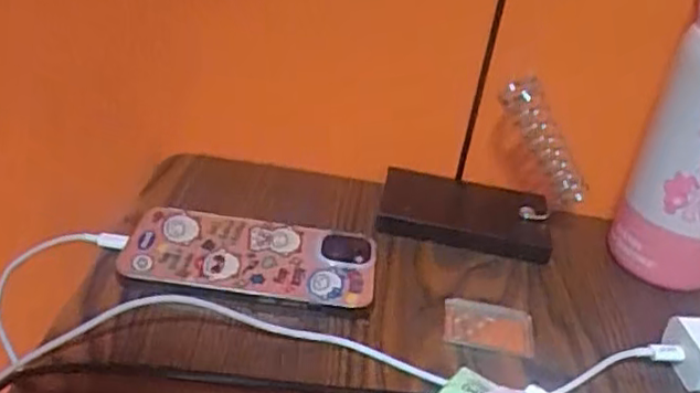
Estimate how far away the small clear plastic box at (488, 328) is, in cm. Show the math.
Edges: (443, 319), (533, 336)
Actual size across the line of sight ≈ 5.2 cm
Size in the image = sqrt((533 - 443)^2 + (336 - 319)^2) = 92 px
Focal length ≈ 730 px
Depth = focal length * actual size / size in the image = 730 * 5.2 / 92 = 41.3 cm
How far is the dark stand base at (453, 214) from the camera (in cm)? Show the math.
Edges: (380, 198), (549, 231)
Actual size across the line of sight ≈ 11.9 cm
Size in the image = sqrt((549 - 380)^2 + (231 - 198)^2) = 172 px
Depth = focal length * actual size / size in the image = 730 * 11.9 / 172 = 50.5 cm
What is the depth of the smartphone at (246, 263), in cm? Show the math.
Edges: (128, 238), (374, 274)
Actual size across the line of sight ≈ 14.7 cm
Size in the image = sqrt((374 - 128)^2 + (274 - 238)^2) = 249 px
Depth = focal length * actual size / size in the image = 730 * 14.7 / 249 = 43.1 cm
